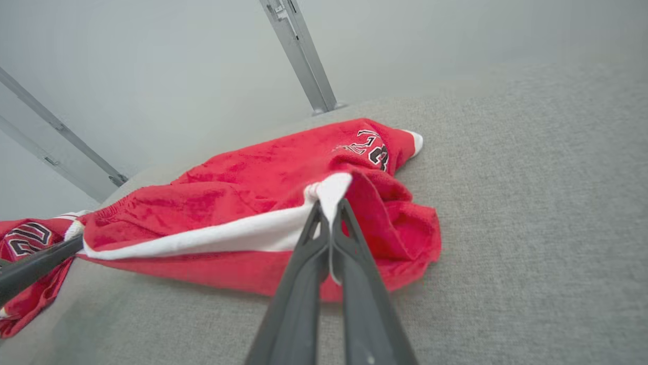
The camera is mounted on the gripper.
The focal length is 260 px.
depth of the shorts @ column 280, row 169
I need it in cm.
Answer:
~24.8 cm
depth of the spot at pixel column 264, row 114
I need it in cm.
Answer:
~77.5 cm
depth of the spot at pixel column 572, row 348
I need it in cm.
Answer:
~11.3 cm
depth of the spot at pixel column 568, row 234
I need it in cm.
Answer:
~14.4 cm
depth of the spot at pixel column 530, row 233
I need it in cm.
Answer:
~15.3 cm
